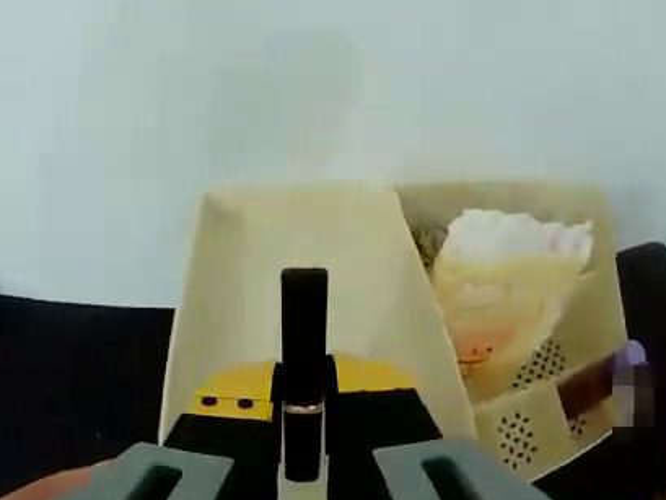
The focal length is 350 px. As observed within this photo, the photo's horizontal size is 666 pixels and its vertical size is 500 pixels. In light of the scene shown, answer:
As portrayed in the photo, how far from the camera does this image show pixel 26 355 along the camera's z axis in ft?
0.82

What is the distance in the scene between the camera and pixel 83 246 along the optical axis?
0.24 metres

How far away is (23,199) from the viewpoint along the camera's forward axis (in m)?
0.19

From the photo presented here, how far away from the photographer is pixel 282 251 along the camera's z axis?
198mm

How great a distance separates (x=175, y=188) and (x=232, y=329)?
11.2 cm

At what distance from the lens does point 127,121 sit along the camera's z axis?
0.17 metres

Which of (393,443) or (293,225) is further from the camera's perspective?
(293,225)

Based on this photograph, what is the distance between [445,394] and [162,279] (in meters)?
0.26

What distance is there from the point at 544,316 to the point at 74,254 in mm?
395

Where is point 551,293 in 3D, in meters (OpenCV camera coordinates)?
(0.151, 0.035, 0.202)

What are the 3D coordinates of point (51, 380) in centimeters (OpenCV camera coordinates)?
(-27.4, 14.5, 24.3)

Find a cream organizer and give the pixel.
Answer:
(256, 271)

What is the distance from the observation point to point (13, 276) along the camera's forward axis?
0.26m

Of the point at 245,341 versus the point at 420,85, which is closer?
the point at 245,341

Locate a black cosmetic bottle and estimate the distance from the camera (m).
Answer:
[303, 352], 0.106 m

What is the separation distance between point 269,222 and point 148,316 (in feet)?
0.66

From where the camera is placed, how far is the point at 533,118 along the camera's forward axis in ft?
0.68

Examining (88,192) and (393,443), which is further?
(88,192)

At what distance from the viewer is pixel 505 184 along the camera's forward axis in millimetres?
250
